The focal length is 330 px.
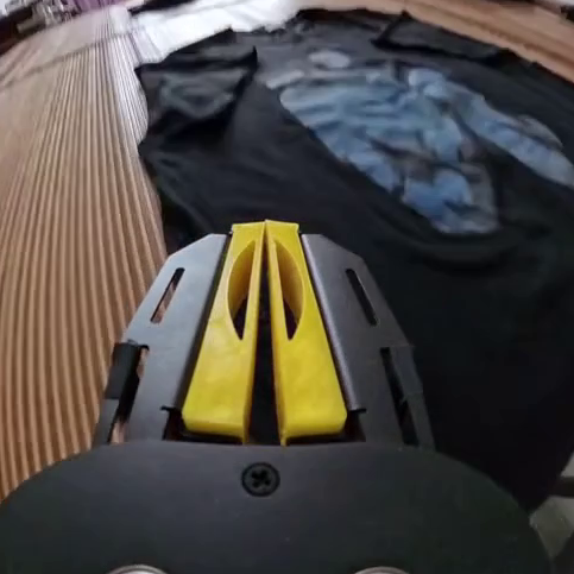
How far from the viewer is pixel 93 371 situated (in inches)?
9.27

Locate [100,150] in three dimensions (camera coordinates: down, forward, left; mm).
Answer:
(-189, 403, 269)

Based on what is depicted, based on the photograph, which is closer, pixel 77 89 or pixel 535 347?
pixel 535 347

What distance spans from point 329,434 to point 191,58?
2.235ft

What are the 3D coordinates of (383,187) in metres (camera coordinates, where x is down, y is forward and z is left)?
(-0.095, 0.311, -0.096)

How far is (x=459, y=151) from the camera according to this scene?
32.9 cm

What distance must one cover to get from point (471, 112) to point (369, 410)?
0.455m

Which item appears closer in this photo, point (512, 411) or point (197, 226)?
point (512, 411)

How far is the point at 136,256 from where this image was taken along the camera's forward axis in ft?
0.959

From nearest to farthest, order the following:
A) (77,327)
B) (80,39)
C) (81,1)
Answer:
(77,327)
(80,39)
(81,1)

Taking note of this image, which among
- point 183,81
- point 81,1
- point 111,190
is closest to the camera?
point 111,190

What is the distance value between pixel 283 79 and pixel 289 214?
0.301m

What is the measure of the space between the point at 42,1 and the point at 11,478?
295.0 centimetres

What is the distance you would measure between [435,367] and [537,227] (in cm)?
17.9

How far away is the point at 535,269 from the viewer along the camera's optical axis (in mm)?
242

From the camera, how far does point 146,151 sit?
1.243 ft

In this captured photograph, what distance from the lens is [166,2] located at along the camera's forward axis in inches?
38.08

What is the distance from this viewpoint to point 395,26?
0.568 meters

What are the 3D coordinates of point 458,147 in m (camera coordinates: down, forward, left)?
(-0.150, 0.333, -0.200)

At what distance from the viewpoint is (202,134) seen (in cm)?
39.2

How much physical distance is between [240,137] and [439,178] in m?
0.239

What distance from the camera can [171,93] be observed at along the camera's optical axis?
453 millimetres

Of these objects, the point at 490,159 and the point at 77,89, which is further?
the point at 77,89
